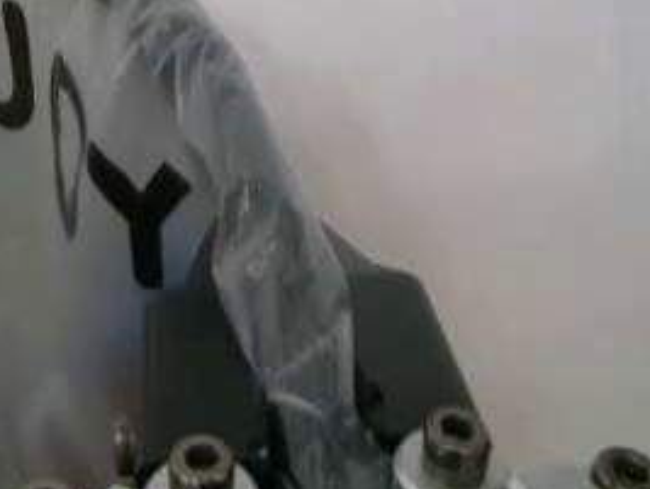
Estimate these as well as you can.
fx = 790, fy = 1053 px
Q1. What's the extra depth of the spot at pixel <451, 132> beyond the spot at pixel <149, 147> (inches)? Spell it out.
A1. Twelve inches

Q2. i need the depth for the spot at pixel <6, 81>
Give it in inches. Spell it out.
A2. Six inches

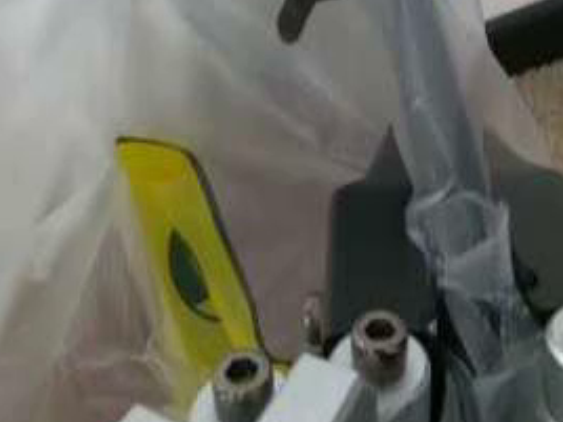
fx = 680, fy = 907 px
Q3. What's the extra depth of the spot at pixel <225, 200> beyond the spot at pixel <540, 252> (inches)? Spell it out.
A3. Two inches

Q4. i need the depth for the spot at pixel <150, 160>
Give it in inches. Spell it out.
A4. Six inches

